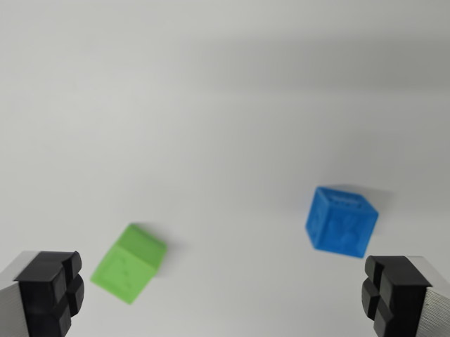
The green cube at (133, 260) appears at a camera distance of 388 mm.
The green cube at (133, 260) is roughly 54 mm across.
